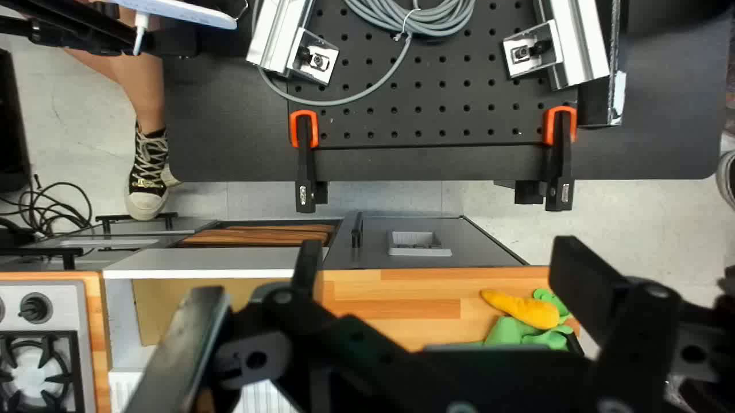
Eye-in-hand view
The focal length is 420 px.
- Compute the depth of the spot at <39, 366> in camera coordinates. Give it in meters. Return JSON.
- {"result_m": 0.632}
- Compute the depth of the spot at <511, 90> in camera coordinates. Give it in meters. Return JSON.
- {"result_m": 0.449}
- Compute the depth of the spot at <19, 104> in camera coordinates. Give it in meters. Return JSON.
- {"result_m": 1.192}
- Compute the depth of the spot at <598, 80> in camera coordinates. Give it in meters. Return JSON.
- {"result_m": 0.436}
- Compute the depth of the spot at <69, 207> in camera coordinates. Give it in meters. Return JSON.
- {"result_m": 1.210}
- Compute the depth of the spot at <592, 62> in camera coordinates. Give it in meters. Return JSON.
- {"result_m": 0.417}
